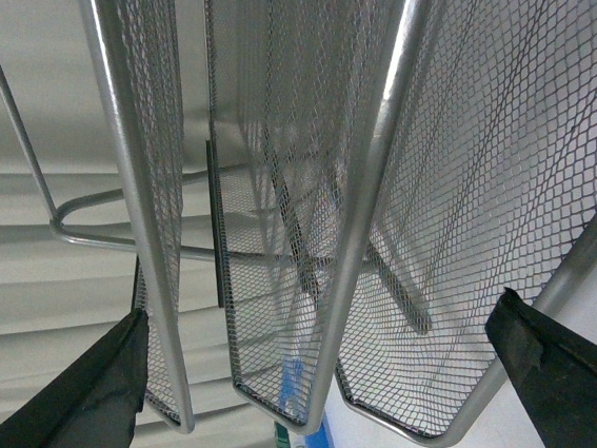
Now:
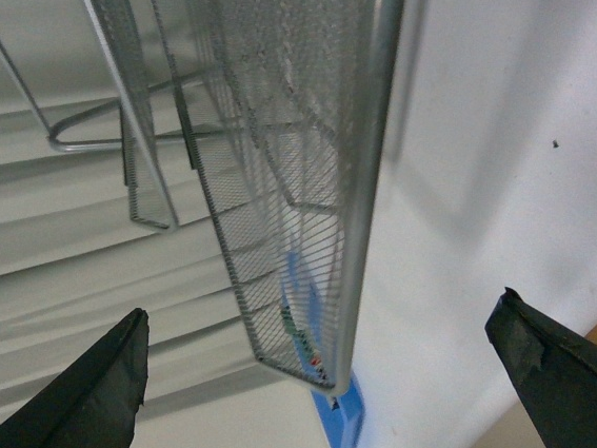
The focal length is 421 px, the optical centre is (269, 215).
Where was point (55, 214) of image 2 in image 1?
[50, 281]
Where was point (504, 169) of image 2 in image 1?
out of view
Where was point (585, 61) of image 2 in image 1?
out of view
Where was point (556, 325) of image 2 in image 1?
on the gripper
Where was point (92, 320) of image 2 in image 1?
hidden
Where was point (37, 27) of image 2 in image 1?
[64, 83]
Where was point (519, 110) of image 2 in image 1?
out of view
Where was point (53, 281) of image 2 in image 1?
[35, 352]
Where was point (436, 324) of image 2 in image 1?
out of view
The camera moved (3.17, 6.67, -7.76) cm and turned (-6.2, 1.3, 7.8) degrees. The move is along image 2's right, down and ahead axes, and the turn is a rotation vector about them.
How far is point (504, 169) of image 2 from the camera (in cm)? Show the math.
Same point in image 1: out of view, so can't triangulate
Depth by eye ≈ 18.7 cm
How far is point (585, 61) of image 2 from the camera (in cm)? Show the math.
Same point in image 1: out of view, so can't triangulate
Depth by eye ≈ 13.7 cm
